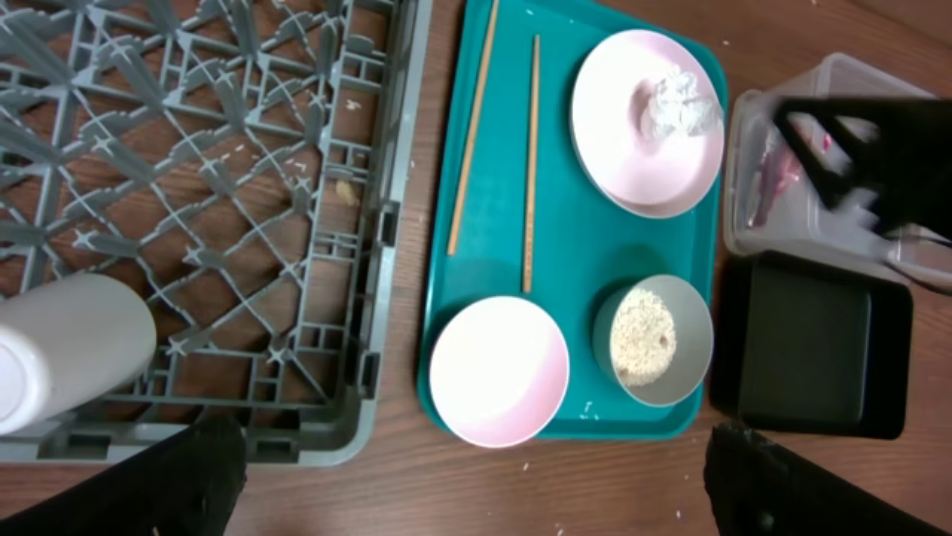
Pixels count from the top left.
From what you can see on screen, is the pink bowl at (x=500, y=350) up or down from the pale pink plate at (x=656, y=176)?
down
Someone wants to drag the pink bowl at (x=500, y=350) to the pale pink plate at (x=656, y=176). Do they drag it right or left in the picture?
right
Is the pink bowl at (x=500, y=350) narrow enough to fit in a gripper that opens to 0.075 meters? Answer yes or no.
no
